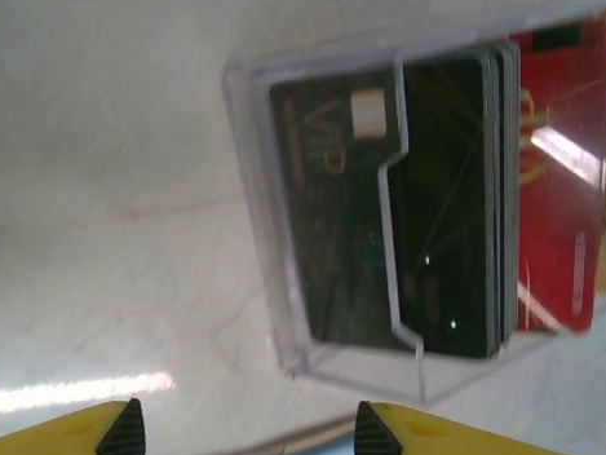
What's nearer the fingertips, the black card at (337, 222) or the red card at (557, 184)?
(1) the red card (2) the black card
Answer: (2) the black card
